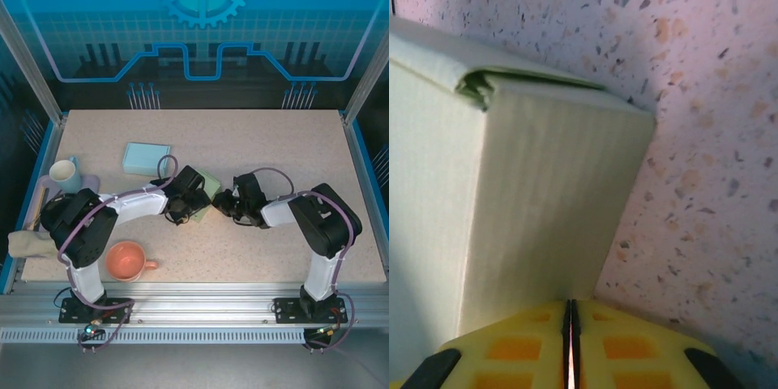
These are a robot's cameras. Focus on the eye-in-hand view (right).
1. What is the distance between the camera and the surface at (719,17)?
0.063m from the camera.
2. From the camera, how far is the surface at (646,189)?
Maybe 0.079m.
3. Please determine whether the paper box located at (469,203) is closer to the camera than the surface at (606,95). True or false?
True.
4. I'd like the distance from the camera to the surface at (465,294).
About 0.069m.
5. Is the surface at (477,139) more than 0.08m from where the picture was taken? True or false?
False.
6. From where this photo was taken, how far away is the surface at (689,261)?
Depth: 0.072m.
